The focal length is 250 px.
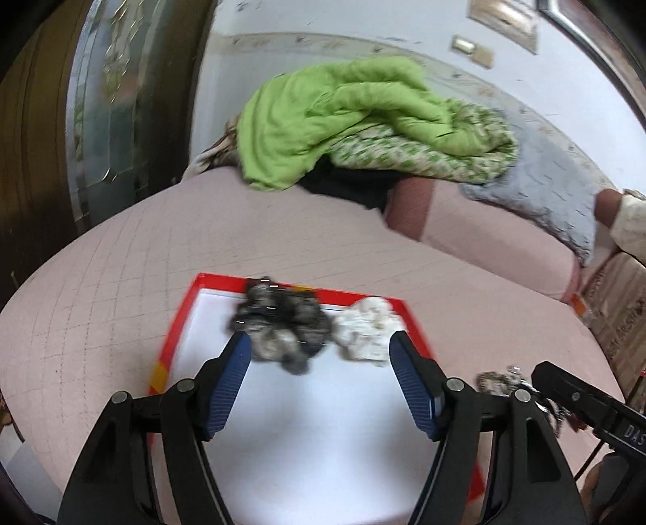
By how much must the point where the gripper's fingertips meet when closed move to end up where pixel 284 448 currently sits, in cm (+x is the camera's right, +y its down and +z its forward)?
(-2.7, 10.0, 2.1)

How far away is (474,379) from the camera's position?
0.259 m

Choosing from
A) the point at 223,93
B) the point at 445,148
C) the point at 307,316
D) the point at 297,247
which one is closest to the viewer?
the point at 307,316

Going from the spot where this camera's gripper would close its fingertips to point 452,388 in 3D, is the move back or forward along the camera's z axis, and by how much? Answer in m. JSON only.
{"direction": "back", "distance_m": 0.062}

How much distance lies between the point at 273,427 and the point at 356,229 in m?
0.441

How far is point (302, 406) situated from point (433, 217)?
570mm

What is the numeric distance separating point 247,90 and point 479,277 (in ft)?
3.438

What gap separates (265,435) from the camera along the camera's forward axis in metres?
0.157

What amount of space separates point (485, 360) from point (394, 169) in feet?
1.641

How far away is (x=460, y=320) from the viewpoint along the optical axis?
36.0 cm

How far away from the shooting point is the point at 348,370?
0.753ft

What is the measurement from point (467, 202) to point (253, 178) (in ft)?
1.841

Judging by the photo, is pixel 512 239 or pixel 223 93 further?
pixel 223 93

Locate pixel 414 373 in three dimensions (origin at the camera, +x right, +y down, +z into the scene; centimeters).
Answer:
(3.5, 3.8, 8.1)

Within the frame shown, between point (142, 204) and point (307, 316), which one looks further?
point (142, 204)

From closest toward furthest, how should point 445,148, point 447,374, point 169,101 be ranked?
point 447,374 → point 445,148 → point 169,101

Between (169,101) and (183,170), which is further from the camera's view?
(183,170)

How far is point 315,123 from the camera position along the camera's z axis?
1.792 ft

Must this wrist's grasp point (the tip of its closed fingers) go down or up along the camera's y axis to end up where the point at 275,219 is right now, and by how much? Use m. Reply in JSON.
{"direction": "up", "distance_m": 0.136}

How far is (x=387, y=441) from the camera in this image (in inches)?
6.79

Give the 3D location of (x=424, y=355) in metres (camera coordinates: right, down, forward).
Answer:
(0.115, 0.095, 0.249)

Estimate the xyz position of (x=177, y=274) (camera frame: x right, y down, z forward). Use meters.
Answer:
(-0.190, 0.005, 0.289)

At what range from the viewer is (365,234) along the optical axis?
53.1 cm

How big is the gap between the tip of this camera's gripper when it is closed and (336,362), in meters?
0.120

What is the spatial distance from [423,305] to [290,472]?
1.024 feet

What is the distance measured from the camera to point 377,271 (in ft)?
1.372

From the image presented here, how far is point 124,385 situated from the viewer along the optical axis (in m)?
0.150
